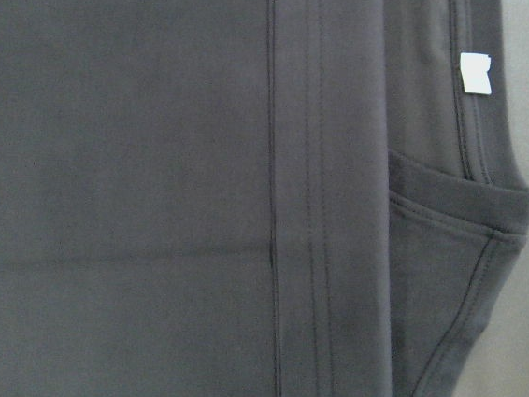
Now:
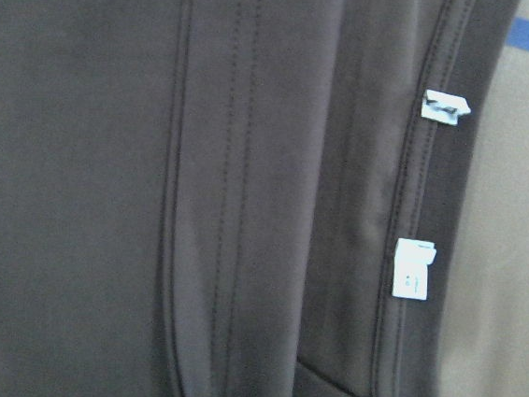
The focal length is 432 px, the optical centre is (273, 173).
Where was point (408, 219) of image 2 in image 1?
[464, 40]
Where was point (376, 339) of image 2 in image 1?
[460, 129]
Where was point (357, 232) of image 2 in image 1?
[429, 54]
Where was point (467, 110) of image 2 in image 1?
out of view
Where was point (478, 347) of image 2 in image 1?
out of view
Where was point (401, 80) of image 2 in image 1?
out of view
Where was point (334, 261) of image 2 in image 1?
[416, 76]
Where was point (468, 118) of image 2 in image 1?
out of view
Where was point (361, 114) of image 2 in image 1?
out of view
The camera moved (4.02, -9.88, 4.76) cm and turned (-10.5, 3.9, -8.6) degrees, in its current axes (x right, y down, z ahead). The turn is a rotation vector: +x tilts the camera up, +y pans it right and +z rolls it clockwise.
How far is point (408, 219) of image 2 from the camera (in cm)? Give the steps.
In image 1: (464, 40)
Lens distortion: small
With the camera's turn undone = (464, 40) rotated by (10.5, -3.9, 8.6) degrees = (466, -17)
Shift in y = -17 − 219 = -236 px
Pixels from centre = -17 − 173 = -190 px
Depth = (focal length × move down − pixels from centre × move ahead) ÷ shift = (432 × (-9.88) − (-190) × 4.76) ÷ (-236) = (-4268.16 − (-904.4)) ÷ (-236) = -3363.76 ÷ (-236) = 14.3 cm
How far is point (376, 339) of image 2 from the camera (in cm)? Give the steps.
In image 1: (460, 129)
Lens distortion: small
With the camera's turn undone = (460, 129) rotated by (10.5, -3.9, 8.6) degrees = (441, 76)
Shift in y = 76 − 339 = -263 px
Pixels from centre = 76 − 173 = -97 px
Depth = (focal length × move down − pixels from centre × move ahead) ÷ shift = (432 × (-9.88) − (-97) × 4.76) ÷ (-263) = (-4268.16 − (-461.72)) ÷ (-263) = -3806.44 ÷ (-263) = 14.5 cm
